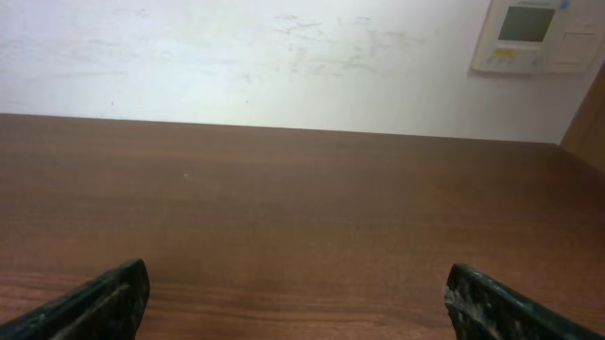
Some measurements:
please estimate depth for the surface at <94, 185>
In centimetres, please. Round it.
42
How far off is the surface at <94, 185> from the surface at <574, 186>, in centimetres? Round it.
74
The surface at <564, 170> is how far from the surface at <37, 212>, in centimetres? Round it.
82
